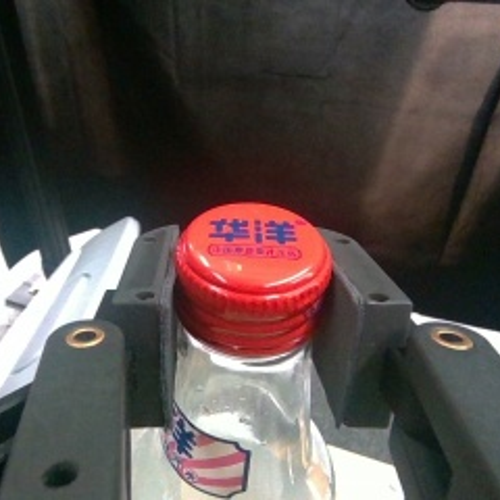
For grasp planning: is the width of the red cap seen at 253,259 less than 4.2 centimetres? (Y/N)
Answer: Y
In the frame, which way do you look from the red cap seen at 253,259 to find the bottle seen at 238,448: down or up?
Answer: Down
